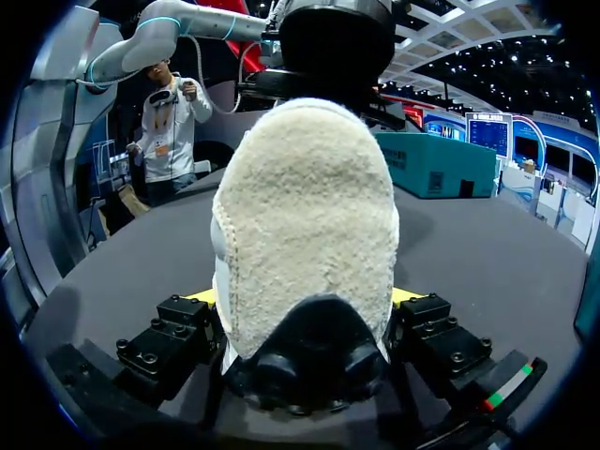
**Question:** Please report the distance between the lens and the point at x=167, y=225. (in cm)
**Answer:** Estimated at 28.1 cm.

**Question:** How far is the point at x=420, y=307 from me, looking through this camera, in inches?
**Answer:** Roughly 2.6 in from the viewpoint.

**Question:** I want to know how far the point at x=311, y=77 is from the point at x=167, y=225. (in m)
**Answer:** Just about 0.310 m.

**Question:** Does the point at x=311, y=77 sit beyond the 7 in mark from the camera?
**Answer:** no

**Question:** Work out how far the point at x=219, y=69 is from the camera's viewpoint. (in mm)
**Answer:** Roughly 2359 mm.

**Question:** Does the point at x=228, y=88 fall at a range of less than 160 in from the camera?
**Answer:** yes

